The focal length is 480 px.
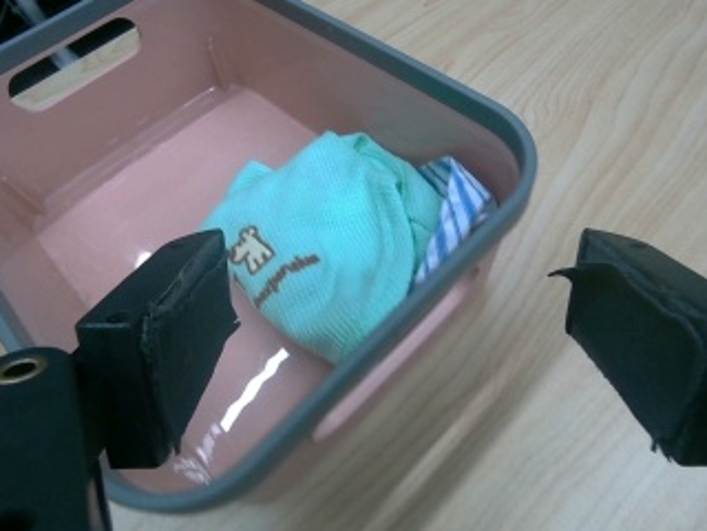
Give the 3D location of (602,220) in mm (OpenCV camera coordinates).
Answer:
(139, -25, 263)

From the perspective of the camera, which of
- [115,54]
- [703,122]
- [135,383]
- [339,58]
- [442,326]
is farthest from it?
[115,54]

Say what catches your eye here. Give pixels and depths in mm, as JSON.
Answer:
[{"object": "blue-and-white striped fabric", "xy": [451, 204], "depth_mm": 207}]

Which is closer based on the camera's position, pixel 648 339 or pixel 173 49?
pixel 648 339

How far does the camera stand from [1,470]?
0.174 feet

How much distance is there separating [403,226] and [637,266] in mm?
136

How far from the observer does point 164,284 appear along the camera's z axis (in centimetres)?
8.2

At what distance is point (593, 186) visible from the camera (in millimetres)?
275

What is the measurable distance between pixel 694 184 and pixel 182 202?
1.003 feet

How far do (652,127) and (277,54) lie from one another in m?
0.239

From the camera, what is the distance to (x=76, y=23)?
0.916 ft

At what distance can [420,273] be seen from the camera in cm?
19.8

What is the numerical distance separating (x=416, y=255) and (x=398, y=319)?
0.068 metres

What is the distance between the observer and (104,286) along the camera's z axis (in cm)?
27.9

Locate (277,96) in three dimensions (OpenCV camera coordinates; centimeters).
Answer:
(-5.2, -11.7, 33.2)

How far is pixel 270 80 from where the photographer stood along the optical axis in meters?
0.327

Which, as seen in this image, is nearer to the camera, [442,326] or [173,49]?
[442,326]

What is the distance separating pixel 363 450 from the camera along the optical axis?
0.716ft
